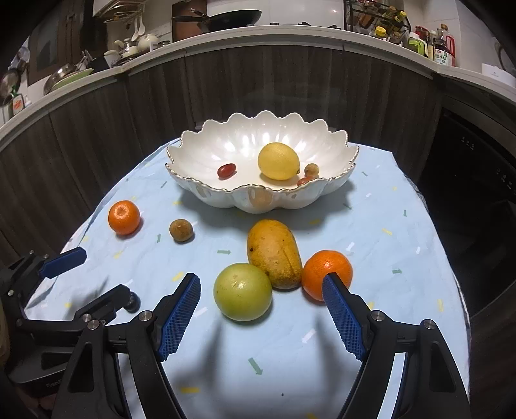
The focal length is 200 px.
Question: Moving straight at a fixed speed, which of the red cherry tomato located at (228, 169) or the orange located at (323, 262) would take the camera fewer seconds to touch?
A: the orange
B: the red cherry tomato
Answer: A: the orange

Question: If the camera rolled a half turn around its lens axis, which side of the image would the cloth located at (375, 220) be on, right or left?
A: left
B: right
Answer: A: left

Question: Moving rightward in the image from the red cherry tomato located at (228, 169), is the gripper heading away from or toward the orange located at (323, 262)?
A: away from
B: toward
Answer: B: toward

Question: Using a heat-style depth colormap where near is light and far is dark, would the orange located at (323, 262) or the red cherry tomato located at (228, 169) be the darker patch? Choose the red cherry tomato located at (228, 169) or the orange located at (323, 262).
A: the orange
B: the red cherry tomato
Answer: B: the red cherry tomato

